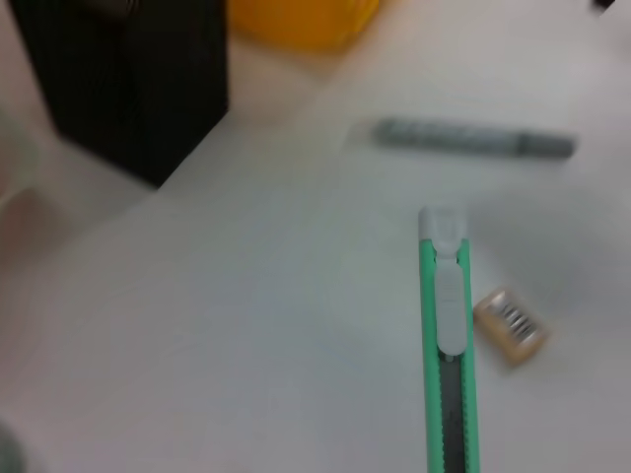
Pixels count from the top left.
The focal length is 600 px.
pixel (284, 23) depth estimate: 37.6 centimetres
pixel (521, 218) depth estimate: 33.9 centimetres
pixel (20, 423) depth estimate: 26.3 centimetres
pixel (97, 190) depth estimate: 32.8 centimetres
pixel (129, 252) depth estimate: 31.0 centimetres
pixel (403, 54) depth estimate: 40.1 centimetres
